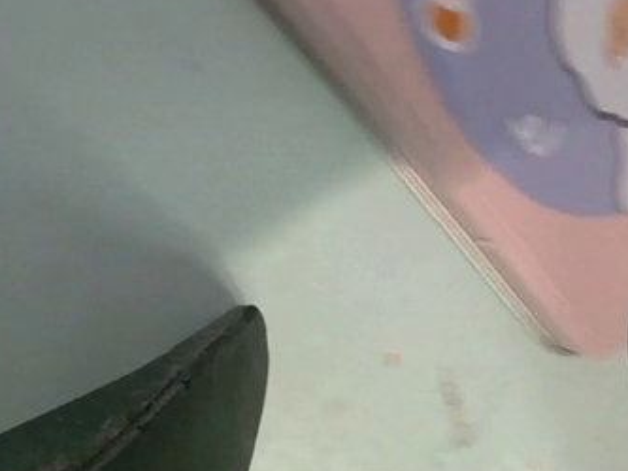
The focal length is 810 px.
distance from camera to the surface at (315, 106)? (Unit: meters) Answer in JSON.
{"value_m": 0.16}

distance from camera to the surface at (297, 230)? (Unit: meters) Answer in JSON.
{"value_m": 0.16}

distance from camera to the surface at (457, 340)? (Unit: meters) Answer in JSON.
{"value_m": 0.19}

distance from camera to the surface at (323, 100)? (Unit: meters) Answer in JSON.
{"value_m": 0.16}

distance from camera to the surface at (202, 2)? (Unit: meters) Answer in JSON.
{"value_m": 0.14}

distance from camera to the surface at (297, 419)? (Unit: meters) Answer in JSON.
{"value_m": 0.17}

